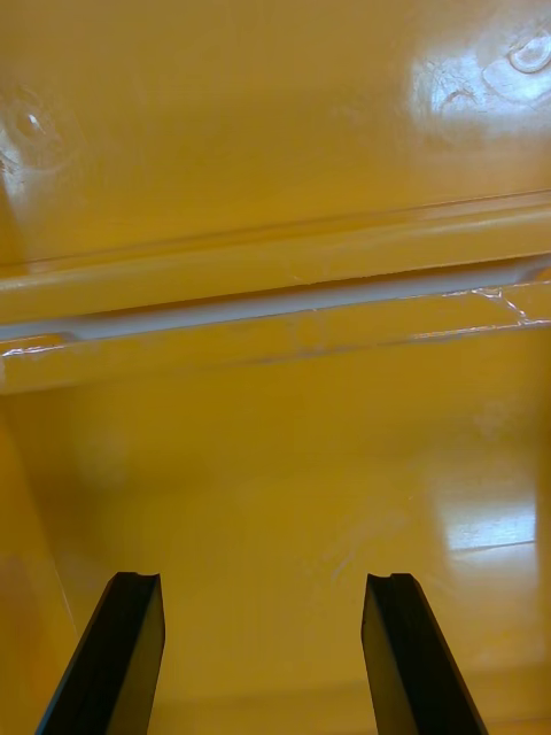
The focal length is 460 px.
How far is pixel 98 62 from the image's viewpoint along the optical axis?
182mm

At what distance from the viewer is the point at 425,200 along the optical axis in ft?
0.652

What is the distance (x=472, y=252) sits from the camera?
0.143 m

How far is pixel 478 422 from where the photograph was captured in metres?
0.228

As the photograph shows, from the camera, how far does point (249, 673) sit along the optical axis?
10.78 inches

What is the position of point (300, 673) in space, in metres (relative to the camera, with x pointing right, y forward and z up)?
(0.021, 0.274, -0.187)

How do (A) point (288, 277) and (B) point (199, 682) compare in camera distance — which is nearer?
(A) point (288, 277)

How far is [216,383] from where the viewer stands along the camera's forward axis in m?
0.221

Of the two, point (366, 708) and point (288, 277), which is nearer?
point (288, 277)

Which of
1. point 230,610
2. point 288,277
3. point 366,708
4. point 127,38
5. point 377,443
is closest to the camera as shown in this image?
point 288,277

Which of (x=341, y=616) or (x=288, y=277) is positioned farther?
(x=341, y=616)

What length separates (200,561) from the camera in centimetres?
25.0

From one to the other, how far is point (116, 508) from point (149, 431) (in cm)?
4.9

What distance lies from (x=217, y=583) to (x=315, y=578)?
0.181 feet

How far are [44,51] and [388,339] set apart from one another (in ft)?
0.588

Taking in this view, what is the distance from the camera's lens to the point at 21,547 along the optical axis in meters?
0.228

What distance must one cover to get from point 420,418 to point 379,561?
8.7cm

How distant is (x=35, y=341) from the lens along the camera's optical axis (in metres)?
0.152

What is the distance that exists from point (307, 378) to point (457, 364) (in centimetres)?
7.3

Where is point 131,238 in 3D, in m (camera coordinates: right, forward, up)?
(-0.060, 0.202, 0.058)

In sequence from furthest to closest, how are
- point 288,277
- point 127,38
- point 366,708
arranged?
1. point 366,708
2. point 127,38
3. point 288,277

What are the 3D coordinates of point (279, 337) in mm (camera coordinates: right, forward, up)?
(5, 149, 10)

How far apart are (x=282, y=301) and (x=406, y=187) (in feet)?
0.304
